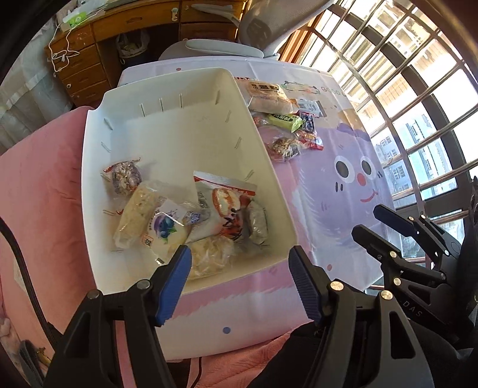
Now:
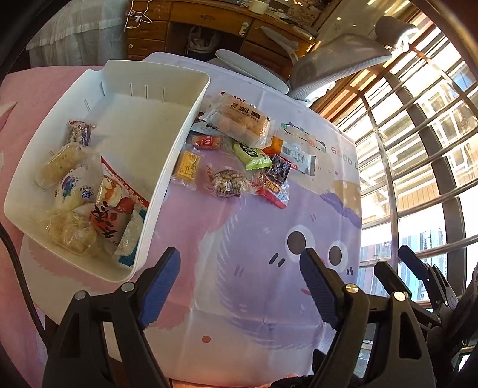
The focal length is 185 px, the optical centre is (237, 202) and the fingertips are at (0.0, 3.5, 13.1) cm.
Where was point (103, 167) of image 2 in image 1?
[204, 184]
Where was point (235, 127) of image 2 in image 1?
[266, 103]
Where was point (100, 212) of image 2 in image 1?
[232, 220]
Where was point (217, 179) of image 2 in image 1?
[281, 148]
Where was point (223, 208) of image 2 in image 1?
[291, 168]
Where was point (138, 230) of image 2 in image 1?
[261, 215]
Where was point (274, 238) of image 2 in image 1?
[329, 172]
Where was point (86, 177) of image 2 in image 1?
[178, 205]
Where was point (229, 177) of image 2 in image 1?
[287, 143]
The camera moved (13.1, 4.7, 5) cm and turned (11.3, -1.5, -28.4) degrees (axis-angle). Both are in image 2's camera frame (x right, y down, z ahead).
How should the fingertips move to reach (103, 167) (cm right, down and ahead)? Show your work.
Same point in image 1: (204, 184)
Lens distortion: too large to triangulate
Depth ≈ 17.3 cm
Right of the camera ≈ -15.9 cm
Down from the camera ≈ -4.1 cm
Offset = (right, down, depth) − fingertips = (-15.9, -4.1, 17.3) − (0.0, 3.5, 13.1) = (-15.9, -7.6, 4.2) cm
Between the fingers? no
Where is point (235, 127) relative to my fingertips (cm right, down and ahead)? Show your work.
Same point in image 1: (266, 103)
Lens distortion: too large to triangulate
Depth ≈ 26.4 cm
Right of the camera ≈ -0.3 cm
Down from the camera ≈ -11.4 cm
Offset = (right, down, depth) − fingertips = (-0.3, -11.4, 26.4) − (0.0, 3.5, 13.1) = (-0.3, -14.9, 13.3) cm
Between the fingers? no
